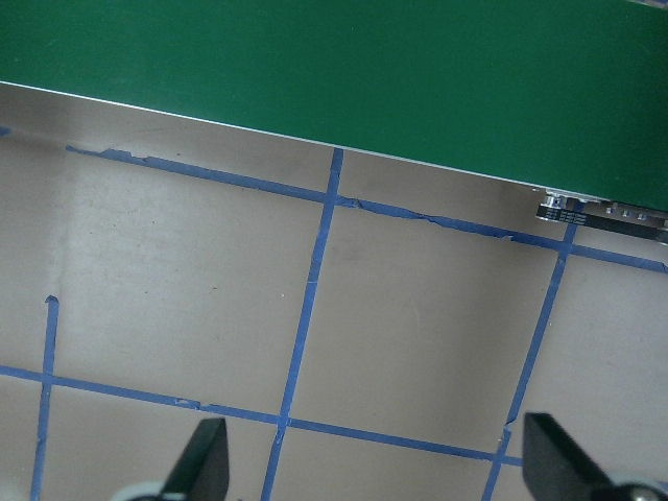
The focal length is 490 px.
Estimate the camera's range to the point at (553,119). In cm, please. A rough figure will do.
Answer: About 38 centimetres from the camera.
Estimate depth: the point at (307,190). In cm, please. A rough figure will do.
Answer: It's about 46 centimetres away.
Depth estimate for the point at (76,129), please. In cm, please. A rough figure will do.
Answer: It's roughly 45 centimetres from the lens.
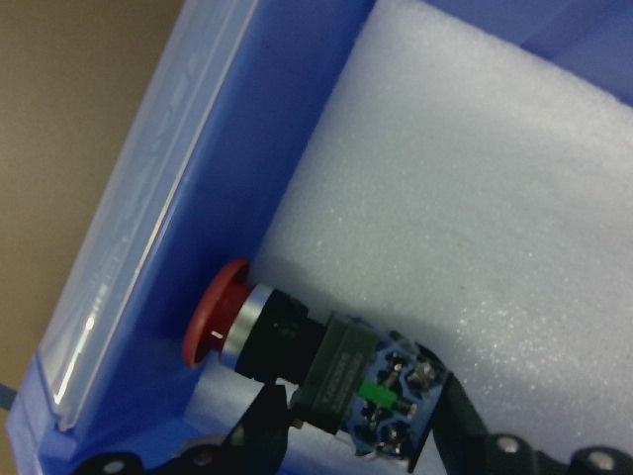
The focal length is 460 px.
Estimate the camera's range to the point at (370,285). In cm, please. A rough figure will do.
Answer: About 16 centimetres from the camera.
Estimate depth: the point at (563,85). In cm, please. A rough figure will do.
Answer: It's about 16 centimetres away.
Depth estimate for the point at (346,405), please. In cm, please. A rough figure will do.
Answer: It's roughly 13 centimetres from the lens.
